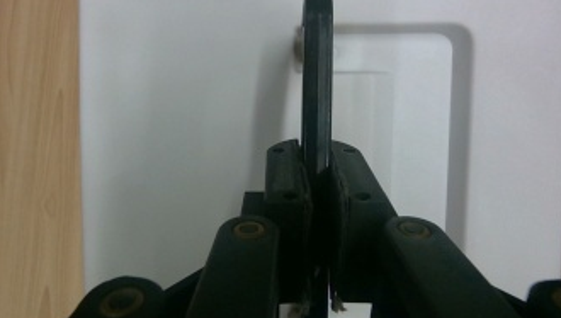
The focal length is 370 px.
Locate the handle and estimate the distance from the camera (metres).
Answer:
(318, 75), 0.095 metres

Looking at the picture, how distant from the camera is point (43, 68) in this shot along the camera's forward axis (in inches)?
12.89

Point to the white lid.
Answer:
(420,124)

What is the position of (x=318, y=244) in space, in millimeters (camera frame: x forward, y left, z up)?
(91, -9, -21)

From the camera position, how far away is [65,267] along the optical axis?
0.325 m

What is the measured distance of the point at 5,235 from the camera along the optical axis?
33.1 cm

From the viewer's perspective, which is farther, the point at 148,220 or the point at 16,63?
the point at 16,63

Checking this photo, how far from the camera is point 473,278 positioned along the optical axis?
61mm

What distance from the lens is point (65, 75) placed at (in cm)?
32.5

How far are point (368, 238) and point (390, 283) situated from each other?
0.012m

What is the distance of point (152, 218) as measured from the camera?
0.186 m

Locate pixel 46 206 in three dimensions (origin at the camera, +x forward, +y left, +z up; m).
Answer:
(0.327, 0.210, -0.043)

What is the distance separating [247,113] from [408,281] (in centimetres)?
13.3

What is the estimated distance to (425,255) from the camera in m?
0.066

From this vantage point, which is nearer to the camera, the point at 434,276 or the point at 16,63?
the point at 434,276

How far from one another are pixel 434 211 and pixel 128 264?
16.1cm

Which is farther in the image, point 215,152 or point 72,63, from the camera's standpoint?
point 72,63

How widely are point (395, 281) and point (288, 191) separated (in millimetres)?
30

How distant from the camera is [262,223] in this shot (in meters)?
0.076
